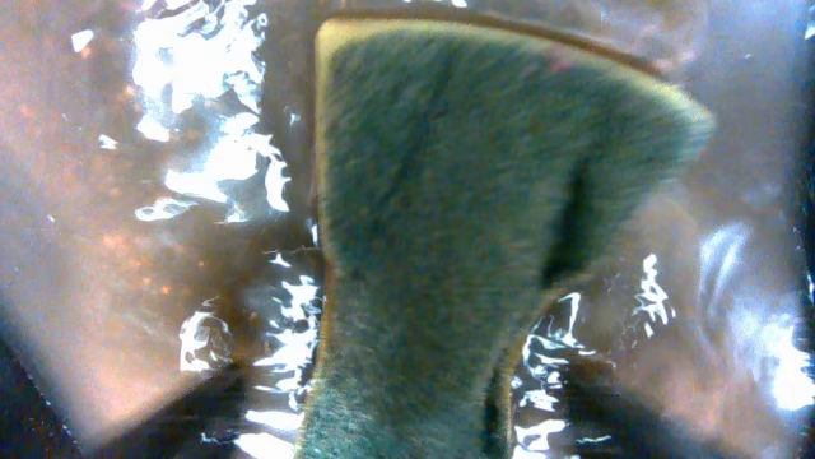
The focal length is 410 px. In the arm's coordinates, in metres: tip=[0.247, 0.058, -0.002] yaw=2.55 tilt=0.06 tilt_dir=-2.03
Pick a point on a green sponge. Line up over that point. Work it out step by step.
Green sponge: at (502, 139)
Where the gripper would land: (403, 370)
Gap right in the image: about 0.019 m
Gap up in the image: about 0.054 m
Image right, in the arm's axes = (cos(yaw), sin(yaw)) = (cos(2.55), sin(2.55)) = (-0.830, 0.558)
Image up, in the arm's axes = (-sin(yaw), cos(yaw)) = (-0.558, -0.830)
Move = gap right * image right + gap up * image up = 0.019 * (-0.830, 0.558) + 0.054 * (-0.558, -0.830) = (-0.046, -0.034) m
Goal = tip + move = (0.247, 0.058) + (-0.046, -0.034) = (0.201, 0.024) m
Length of the move = sqrt((-0.046)^2 + (-0.034)^2) = 0.057 m
Lined up to begin with (within 0.02 m)? 0.057 >= 0.02, so no
